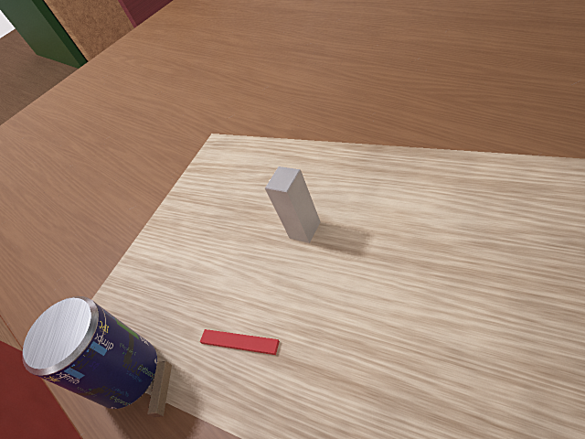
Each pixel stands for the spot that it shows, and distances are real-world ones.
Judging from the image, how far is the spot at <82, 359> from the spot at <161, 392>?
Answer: 9 centimeters.
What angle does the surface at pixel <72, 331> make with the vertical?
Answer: 90 degrees.
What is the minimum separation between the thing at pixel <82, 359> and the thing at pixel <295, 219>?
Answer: 19 centimeters.
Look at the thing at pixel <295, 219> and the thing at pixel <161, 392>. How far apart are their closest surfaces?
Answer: 19 centimeters.
